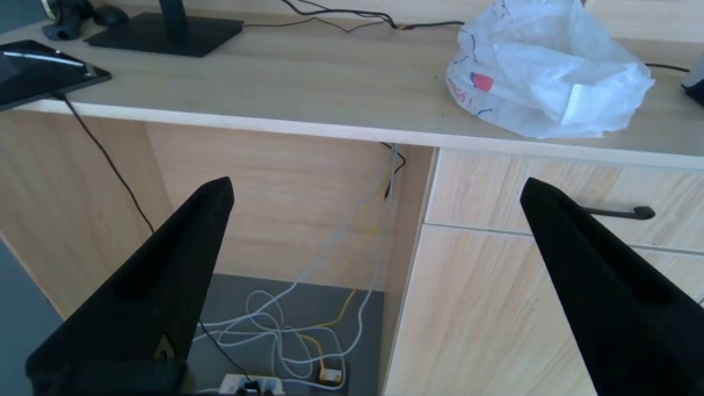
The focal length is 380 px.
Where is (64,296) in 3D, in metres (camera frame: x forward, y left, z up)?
(0.855, 0.652, -0.224)

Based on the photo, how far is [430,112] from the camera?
50.6cm

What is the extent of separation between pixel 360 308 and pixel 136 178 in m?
0.796

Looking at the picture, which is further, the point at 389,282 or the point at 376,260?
the point at 376,260

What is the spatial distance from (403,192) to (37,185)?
0.760 m

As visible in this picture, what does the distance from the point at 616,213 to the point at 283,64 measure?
1.726ft

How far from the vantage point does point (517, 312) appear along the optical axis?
0.660 m

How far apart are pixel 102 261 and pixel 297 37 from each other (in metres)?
0.738

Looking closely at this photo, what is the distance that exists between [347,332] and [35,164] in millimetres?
930

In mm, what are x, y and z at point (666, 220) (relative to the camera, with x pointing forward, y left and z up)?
(514, -423, -30)

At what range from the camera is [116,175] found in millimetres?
962

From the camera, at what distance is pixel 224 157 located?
1.077 m

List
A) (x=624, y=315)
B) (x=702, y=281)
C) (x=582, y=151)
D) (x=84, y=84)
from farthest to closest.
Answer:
(x=702, y=281), (x=84, y=84), (x=582, y=151), (x=624, y=315)

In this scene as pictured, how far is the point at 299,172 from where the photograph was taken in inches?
42.37

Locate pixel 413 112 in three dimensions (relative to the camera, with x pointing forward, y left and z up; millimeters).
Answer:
(504, -79, 112)

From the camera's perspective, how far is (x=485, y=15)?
0.546 metres

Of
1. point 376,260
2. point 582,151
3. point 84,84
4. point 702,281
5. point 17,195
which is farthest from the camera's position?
point 376,260

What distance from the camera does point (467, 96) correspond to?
0.491m

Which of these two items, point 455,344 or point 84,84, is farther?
point 455,344

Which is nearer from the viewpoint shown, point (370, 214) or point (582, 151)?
point (582, 151)

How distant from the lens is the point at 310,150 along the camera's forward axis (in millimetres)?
1027

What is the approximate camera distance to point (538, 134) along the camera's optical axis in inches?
17.64

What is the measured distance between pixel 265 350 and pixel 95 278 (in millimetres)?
522
